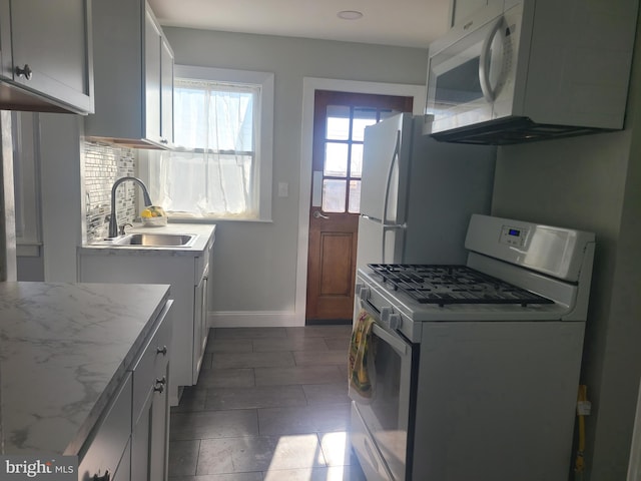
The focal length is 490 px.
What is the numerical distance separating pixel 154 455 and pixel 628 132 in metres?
1.78

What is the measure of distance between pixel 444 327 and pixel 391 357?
0.27 meters

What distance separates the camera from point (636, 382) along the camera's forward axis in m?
1.67

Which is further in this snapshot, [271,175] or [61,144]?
[271,175]

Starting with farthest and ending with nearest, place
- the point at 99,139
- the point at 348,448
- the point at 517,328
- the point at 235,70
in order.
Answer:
the point at 235,70 → the point at 99,139 → the point at 348,448 → the point at 517,328

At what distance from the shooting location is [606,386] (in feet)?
5.42

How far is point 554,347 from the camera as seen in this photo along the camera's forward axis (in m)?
1.65

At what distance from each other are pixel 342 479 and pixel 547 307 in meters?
1.15

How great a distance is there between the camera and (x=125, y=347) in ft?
3.57

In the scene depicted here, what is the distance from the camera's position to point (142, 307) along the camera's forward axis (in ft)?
4.62

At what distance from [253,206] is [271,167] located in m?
0.36

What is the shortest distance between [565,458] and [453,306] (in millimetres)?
679

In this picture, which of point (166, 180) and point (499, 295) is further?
point (166, 180)

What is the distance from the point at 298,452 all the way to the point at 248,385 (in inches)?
30.7

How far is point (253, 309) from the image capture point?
4.16 metres

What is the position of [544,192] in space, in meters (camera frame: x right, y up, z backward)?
(0.92, 0.19, -2.01)

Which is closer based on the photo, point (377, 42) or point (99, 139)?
point (99, 139)

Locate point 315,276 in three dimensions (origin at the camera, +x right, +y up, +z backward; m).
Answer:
(-0.04, -0.31, -4.24)

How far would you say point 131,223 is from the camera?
3.65 m

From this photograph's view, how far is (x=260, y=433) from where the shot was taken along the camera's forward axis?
8.07 ft

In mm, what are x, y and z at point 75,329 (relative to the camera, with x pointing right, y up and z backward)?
(-597, -216, -1194)

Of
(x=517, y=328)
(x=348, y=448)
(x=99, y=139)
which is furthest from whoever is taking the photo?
(x=99, y=139)

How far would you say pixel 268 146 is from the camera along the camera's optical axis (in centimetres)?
398
